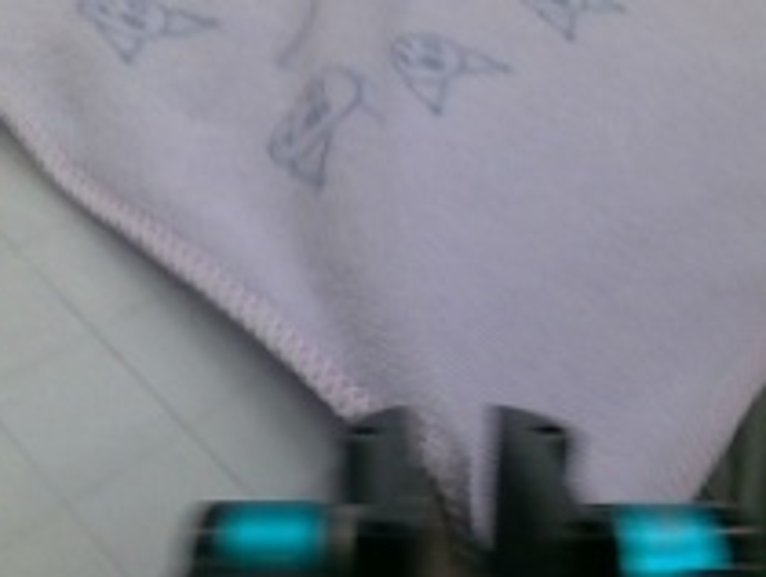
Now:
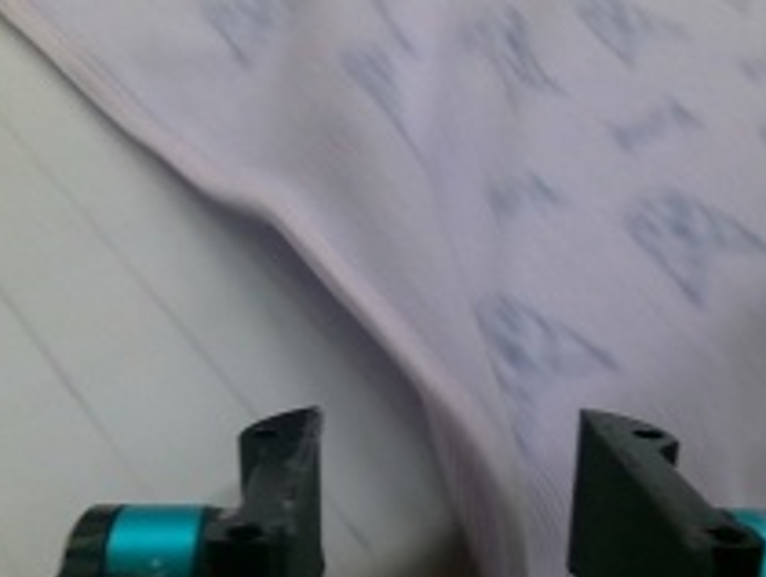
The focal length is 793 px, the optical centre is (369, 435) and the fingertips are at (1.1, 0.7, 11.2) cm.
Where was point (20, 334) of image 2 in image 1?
out of view
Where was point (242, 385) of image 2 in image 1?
[160, 385]
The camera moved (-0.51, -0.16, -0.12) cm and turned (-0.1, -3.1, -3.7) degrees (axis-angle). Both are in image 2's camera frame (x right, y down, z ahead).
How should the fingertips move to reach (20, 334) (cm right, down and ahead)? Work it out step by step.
Match in image 1: out of view, so can't triangulate
Depth: about 12.4 cm
Right of the camera = (x - centre x) * depth / focal length = (20 - 369) * 12.4 / 793 = -5.5 cm
Down from the camera = (y - centre y) * depth / focal length = (334 - 435) * 12.4 / 793 = -1.6 cm
From the fingertips = (right, down, depth) - fingertips = (-5.5, -1.6, 12.4) - (1.1, 0.7, 11.2) = (-6.6, -2.3, 1.2) cm
Between the fingers? no
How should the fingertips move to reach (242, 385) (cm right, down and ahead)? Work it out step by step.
Match in image 1: (160, 385)
Lens distortion: small
Corrected for the turn = (160, 385) rotated by (0.1, 3.1, 3.7) degrees = (209, 372)
Shift in x = 209 - 242 = -33 px
Pixels from centre = 209 - 369 = -160 px
Depth = (focal length * move right - pixels from centre * move ahead) / shift = (793 * (-0.51) - (-160) * (-0.12)) / (-33) = (-404.43 - 19.2) / (-33) = -423.63 / (-33) = 12.8 cm
Right of the camera = (x - centre x) * depth / focal length = (242 - 369) * 12.8 / 793 = -2.0 cm
Down from the camera = (y - centre y) * depth / focal length = (385 - 435) * 12.8 / 793 = -0.8 cm
From the fingertips = (right, down, depth) - fingertips = (-2.0, -0.8, 12.8) - (1.1, 0.7, 11.2) = (-3.1, -1.5, 1.6) cm
Between the fingers? no
